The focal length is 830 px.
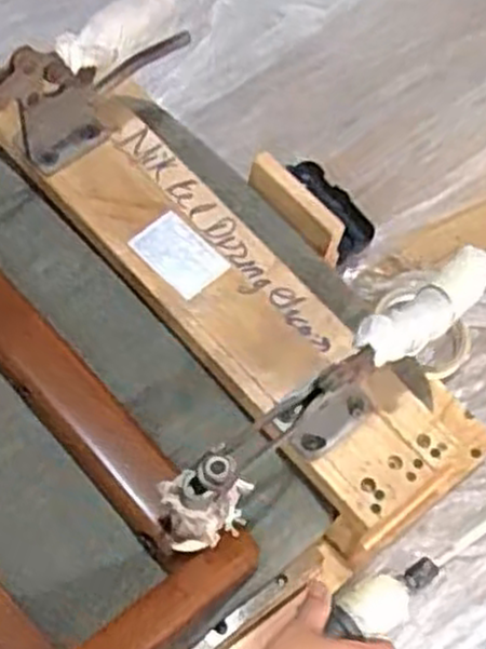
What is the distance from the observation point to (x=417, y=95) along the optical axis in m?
0.937

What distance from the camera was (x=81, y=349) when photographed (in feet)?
2.111

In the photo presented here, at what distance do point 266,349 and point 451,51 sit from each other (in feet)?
1.606

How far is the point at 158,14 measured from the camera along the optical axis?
0.655 metres

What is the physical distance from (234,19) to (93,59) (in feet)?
1.048

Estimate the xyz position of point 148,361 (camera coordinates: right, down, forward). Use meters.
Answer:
(-0.075, 0.029, 0.651)

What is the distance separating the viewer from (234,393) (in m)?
0.643

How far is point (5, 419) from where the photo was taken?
623 millimetres

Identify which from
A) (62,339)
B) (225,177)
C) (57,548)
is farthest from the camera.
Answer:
(225,177)

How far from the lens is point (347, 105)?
0.928 metres

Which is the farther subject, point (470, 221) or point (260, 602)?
point (470, 221)

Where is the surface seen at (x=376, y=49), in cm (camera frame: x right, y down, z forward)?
(14.1, -29.3, 95.5)

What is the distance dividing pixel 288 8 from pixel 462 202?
297mm

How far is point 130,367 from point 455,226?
368mm

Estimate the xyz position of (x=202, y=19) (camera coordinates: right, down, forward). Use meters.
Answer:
(-0.046, -0.321, 0.930)

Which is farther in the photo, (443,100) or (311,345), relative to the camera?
(443,100)

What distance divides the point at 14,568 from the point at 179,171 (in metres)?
0.353

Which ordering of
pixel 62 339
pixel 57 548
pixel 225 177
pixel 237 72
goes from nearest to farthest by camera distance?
pixel 57 548 → pixel 62 339 → pixel 225 177 → pixel 237 72

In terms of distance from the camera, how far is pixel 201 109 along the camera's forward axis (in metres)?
0.895

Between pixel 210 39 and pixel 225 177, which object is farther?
pixel 210 39

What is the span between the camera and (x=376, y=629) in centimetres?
63.4

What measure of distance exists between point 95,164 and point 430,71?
0.423m

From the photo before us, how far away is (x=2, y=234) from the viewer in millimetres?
705
